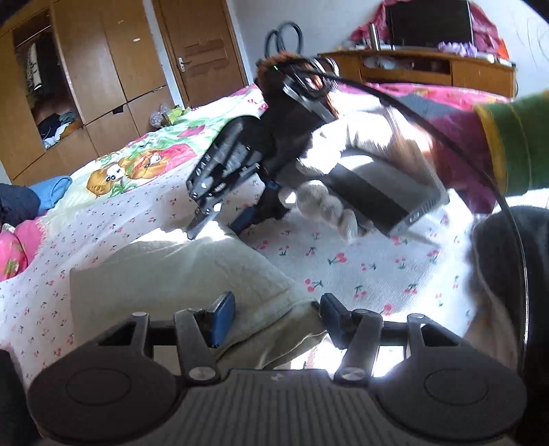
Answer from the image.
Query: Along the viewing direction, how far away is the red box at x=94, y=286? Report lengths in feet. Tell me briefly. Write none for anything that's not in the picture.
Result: none
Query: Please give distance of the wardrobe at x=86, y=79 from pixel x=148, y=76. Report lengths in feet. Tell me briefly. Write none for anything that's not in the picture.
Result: I get 1.9 ft.
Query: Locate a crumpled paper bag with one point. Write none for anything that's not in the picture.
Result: none
